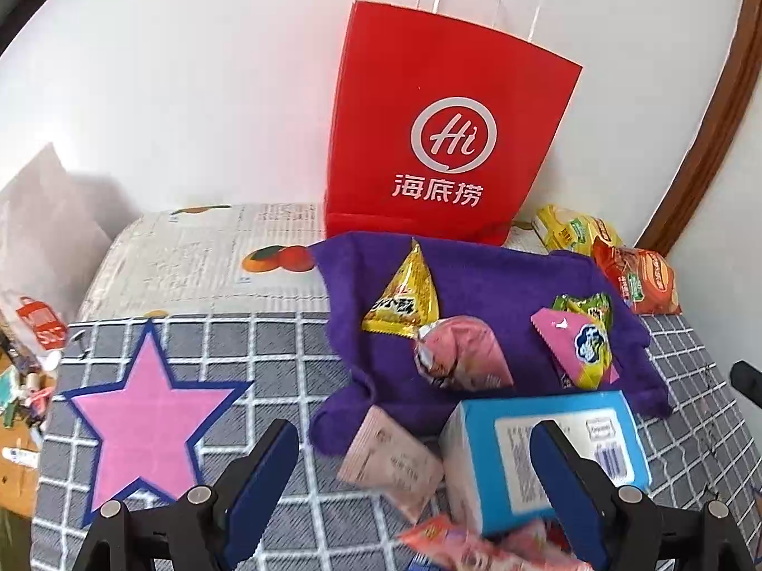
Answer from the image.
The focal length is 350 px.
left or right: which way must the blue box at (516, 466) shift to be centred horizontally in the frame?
Left

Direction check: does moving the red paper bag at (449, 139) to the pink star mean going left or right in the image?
Left

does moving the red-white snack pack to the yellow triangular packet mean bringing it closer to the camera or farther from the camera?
Farther

